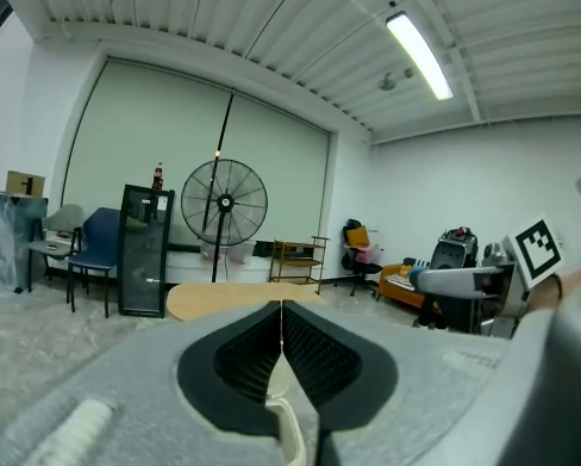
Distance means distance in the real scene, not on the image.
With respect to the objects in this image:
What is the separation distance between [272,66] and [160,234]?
95.19 inches

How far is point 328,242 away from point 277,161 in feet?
4.822

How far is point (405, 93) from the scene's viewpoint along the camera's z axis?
1.856 metres

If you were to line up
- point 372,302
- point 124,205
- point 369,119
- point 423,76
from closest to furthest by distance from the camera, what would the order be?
point 124,205, point 423,76, point 372,302, point 369,119

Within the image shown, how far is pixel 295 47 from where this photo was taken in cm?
143.6

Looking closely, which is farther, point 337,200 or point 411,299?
point 337,200

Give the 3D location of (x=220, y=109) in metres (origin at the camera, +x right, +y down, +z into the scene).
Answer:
(-0.884, -1.567, 1.877)

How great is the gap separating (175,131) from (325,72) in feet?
6.705

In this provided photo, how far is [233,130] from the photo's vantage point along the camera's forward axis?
202.8 centimetres

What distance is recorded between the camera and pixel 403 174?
9.270 ft

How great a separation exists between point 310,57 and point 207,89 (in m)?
1.352

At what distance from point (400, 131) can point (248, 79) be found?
8.864 feet

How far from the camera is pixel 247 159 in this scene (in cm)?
219.2

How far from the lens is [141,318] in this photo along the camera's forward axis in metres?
1.137

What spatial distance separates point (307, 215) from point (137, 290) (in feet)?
7.727

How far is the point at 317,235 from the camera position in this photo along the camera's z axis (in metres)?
2.965

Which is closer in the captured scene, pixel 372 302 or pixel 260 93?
pixel 260 93

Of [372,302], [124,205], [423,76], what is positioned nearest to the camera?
[124,205]

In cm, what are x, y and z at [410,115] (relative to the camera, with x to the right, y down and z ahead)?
(201.9, -189.9, 230.9)

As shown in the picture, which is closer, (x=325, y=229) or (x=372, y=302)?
(x=372, y=302)

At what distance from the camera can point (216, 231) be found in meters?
1.578

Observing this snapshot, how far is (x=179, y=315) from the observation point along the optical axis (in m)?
0.739

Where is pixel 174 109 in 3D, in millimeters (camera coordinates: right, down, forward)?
(-1366, -1435, 1583)
